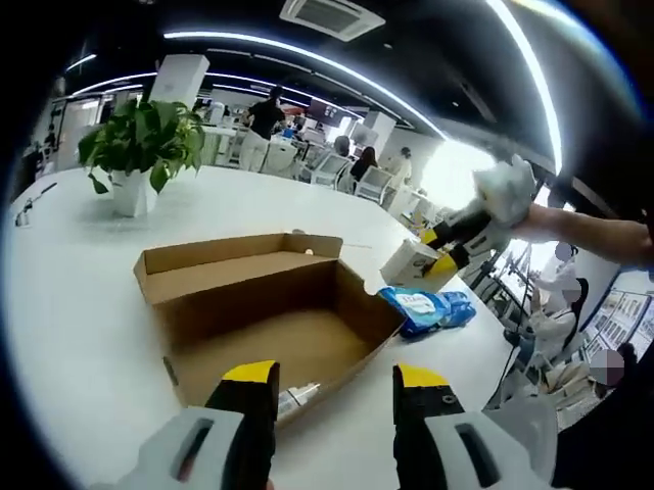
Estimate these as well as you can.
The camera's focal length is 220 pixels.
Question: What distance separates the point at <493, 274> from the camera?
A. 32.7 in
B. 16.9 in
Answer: A

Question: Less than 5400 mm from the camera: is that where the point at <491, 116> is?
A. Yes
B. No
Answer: A

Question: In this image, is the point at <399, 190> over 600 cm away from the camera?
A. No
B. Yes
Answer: A

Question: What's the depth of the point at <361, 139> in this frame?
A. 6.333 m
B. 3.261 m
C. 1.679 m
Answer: B

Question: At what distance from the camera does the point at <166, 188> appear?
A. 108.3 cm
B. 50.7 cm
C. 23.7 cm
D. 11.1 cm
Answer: B

